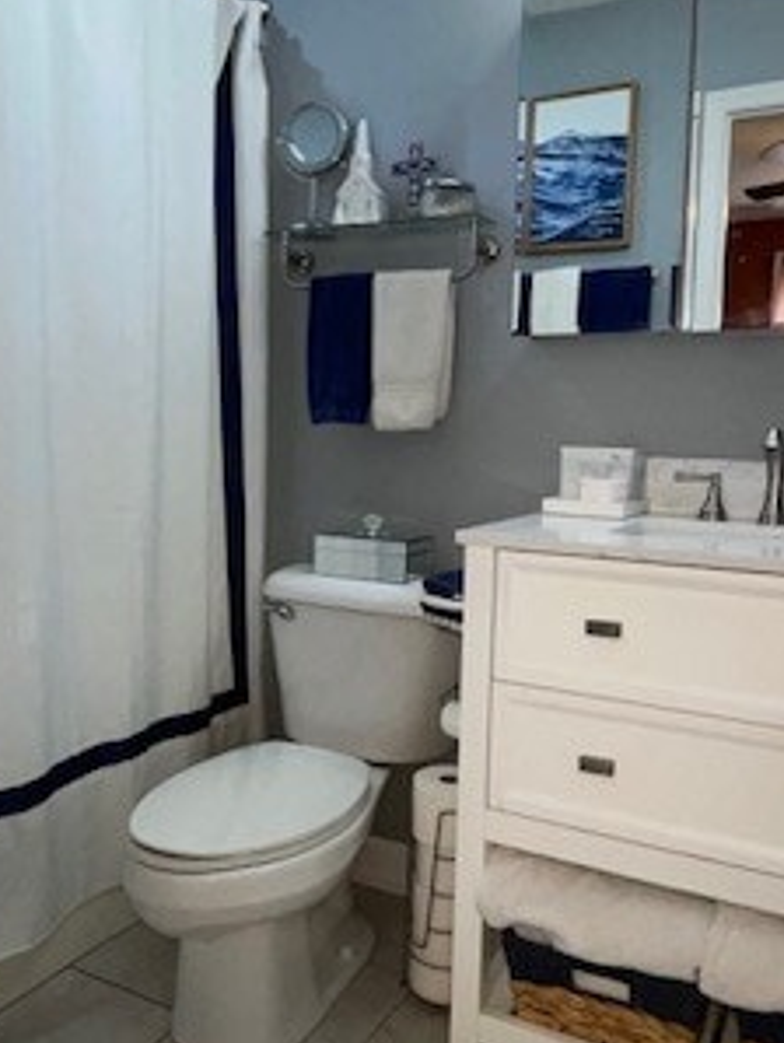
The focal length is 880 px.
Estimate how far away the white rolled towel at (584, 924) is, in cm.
128.0
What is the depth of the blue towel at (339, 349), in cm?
190.9
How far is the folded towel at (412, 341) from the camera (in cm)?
183.2
